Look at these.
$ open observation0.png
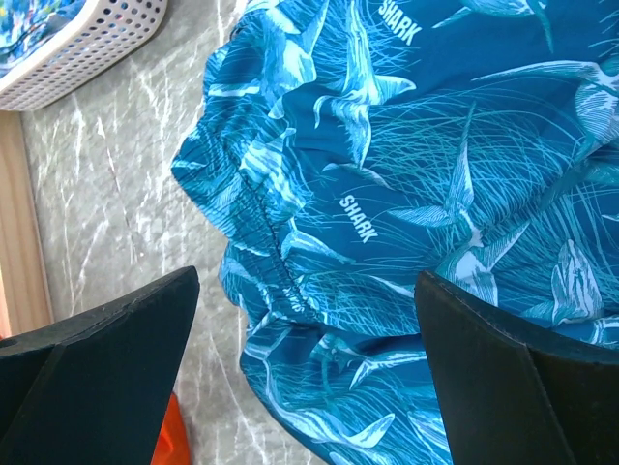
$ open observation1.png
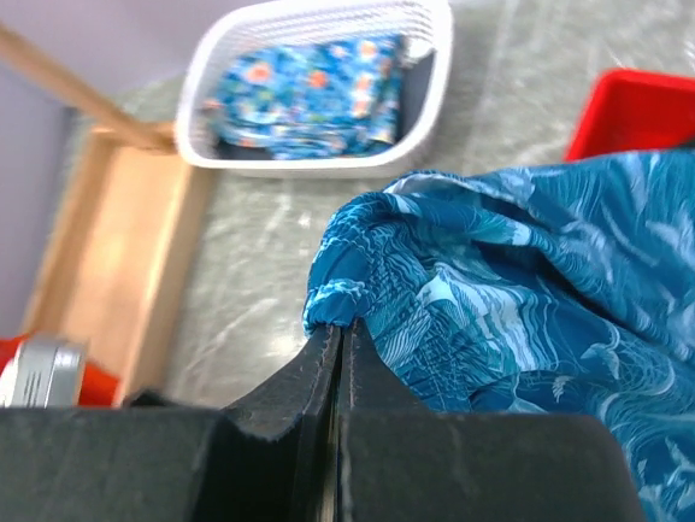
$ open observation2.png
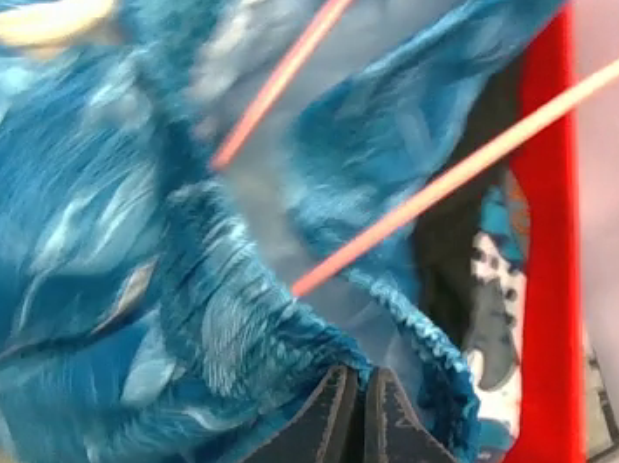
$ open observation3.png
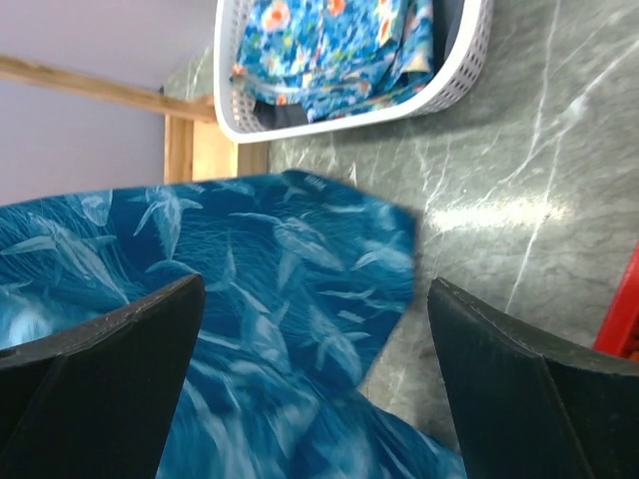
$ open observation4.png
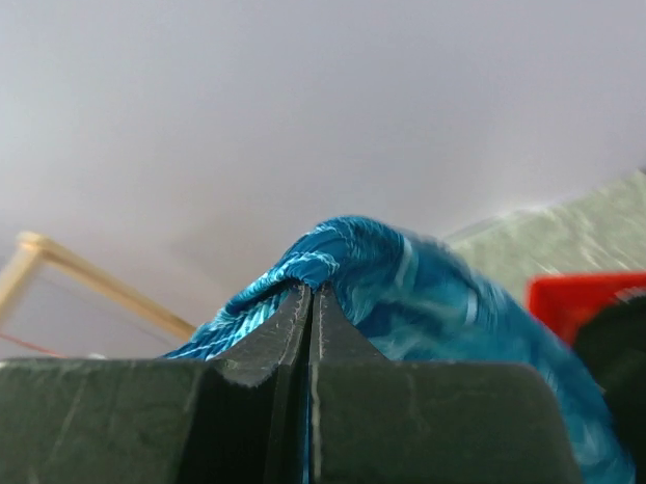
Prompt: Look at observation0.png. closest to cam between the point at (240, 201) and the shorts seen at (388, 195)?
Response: The shorts seen at (388, 195)

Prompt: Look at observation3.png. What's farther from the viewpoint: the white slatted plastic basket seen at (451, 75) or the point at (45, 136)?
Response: The point at (45, 136)

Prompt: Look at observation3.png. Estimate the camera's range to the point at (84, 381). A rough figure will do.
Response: 78 millimetres

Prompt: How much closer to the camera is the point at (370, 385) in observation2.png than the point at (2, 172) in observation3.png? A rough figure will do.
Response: 530 millimetres

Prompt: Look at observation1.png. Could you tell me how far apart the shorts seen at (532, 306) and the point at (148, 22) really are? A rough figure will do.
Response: 751 millimetres

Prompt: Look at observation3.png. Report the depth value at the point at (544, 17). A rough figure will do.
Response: 324 millimetres

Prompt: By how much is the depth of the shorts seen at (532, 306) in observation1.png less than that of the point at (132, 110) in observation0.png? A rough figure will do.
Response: 236 millimetres

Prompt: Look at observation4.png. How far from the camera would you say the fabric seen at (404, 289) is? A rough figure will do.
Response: 185 millimetres

